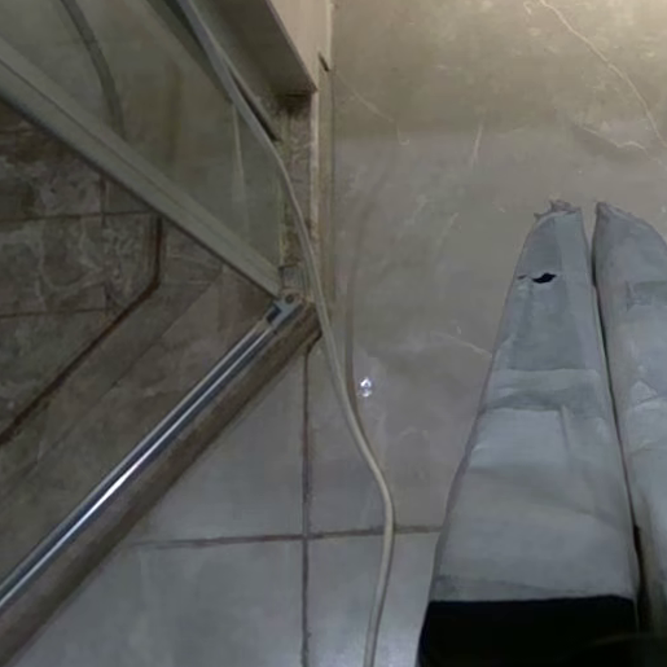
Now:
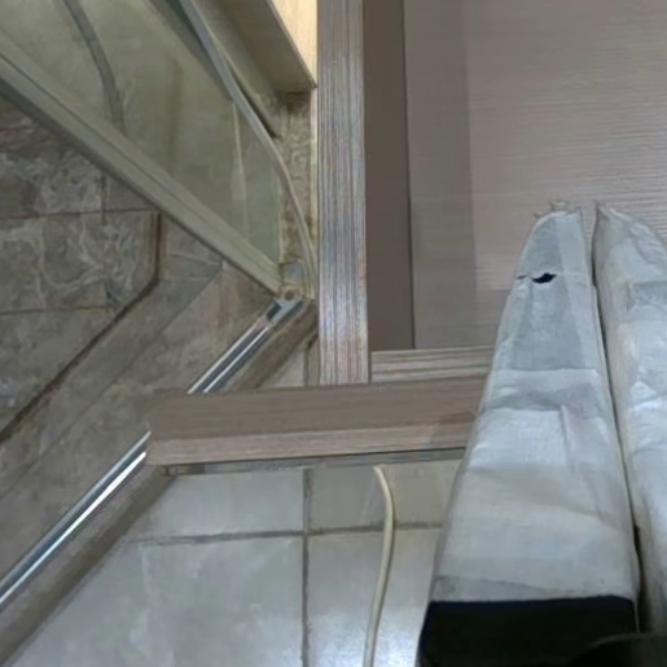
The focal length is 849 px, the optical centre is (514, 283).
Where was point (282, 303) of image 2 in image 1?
[283, 306]
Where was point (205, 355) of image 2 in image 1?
[204, 358]
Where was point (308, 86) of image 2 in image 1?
[309, 88]
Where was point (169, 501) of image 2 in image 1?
[168, 505]
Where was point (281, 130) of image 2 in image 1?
[281, 132]
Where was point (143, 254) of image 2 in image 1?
[143, 257]
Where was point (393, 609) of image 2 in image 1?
[393, 613]
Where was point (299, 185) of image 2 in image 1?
[299, 188]
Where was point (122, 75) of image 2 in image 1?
[121, 80]
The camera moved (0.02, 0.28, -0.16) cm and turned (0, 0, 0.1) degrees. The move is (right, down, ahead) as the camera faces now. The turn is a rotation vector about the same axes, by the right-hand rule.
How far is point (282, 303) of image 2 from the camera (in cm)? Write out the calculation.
Match in image 1: (283, 306)
Lens distortion: small
Corrected for the turn = (283, 306) rotated by (0, 0, -0.1) degrees = (283, 306)
Disparity in y = 306 − 303 = 3 px, too small to triangulate
Depth by eye ≈ 63.2 cm
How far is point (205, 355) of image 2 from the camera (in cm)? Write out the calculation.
Match in image 1: (204, 358)
Lens distortion: small
Corrected for the turn = (204, 358) rotated by (0, 0, -0.1) degrees = (204, 359)
Disparity in y = 359 − 355 = 4 px, too small to triangulate
Depth by eye ≈ 63.5 cm
